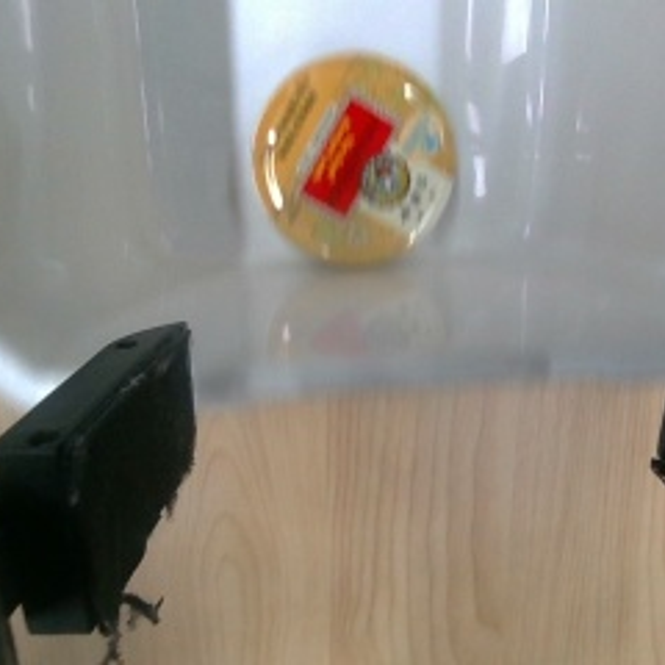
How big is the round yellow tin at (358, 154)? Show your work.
Physical size ≈ 6.6 cm
Edges: (281, 232), (426, 87)
Apparent size = √((426 - 281)² + (232 - 87)²) = 205 px
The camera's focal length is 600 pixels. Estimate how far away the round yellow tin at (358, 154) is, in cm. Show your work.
Distance from the camera = focal length · physical size / apparent size = 600 · 6.6 / 205 = 19.3 cm
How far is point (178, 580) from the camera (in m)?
0.259
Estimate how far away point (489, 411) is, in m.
0.262
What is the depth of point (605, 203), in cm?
24.3
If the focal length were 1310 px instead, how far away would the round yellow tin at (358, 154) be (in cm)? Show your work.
Distance from the camera = focal length · physical size / apparent size = 1310 · 6.6 / 205 = 42.2 cm
